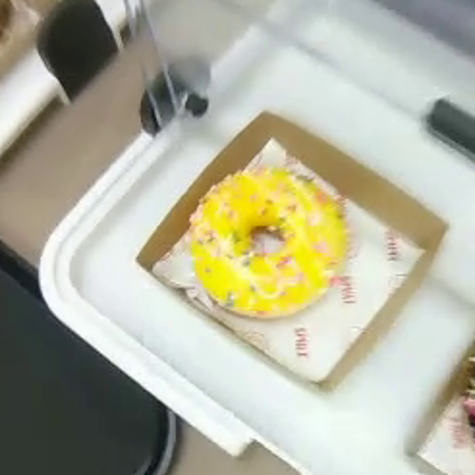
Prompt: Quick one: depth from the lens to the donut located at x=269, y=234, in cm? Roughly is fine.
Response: I'd estimate 42 centimeters.

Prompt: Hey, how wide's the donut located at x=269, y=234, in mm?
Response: Approximately 92 millimeters.

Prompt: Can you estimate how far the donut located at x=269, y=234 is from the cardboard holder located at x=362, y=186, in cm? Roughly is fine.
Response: Approximately 7 centimeters.

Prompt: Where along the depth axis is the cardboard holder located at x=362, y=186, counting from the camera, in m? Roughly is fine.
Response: Approximately 0.43 meters.

